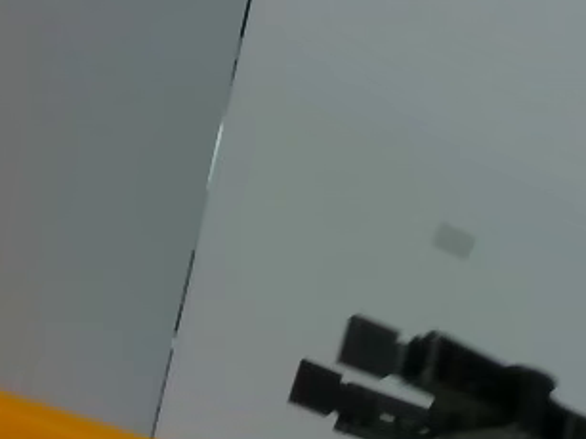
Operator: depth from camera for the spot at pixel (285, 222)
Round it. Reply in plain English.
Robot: The distance from the camera to the spot at pixel (285, 222) is 91 cm.
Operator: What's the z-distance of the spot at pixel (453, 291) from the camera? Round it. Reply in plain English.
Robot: The distance from the camera to the spot at pixel (453, 291) is 89 cm.
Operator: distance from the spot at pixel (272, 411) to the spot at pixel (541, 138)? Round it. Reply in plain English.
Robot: The distance from the spot at pixel (272, 411) to the spot at pixel (541, 138) is 29 cm.
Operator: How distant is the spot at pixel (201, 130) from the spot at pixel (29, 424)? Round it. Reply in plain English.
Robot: The distance from the spot at pixel (29, 424) to the spot at pixel (201, 130) is 37 cm.
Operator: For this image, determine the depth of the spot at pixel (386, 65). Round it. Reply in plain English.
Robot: The distance from the camera to the spot at pixel (386, 65) is 91 cm.
